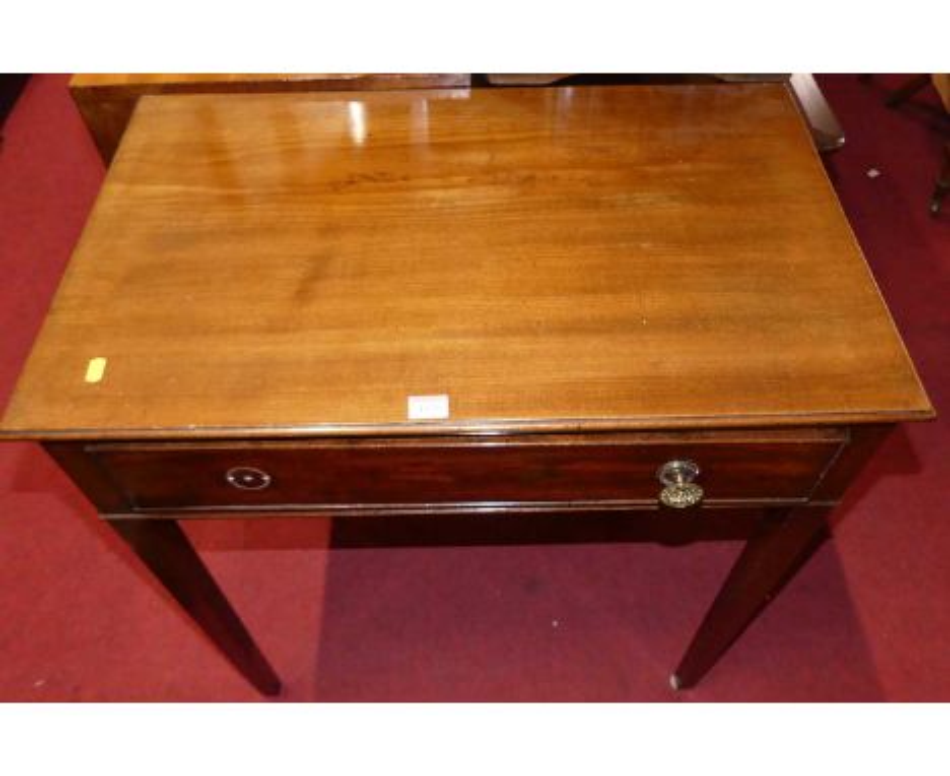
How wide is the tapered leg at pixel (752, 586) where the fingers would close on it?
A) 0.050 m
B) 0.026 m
A
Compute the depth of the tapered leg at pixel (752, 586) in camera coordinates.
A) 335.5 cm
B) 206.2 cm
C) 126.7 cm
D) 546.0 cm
C
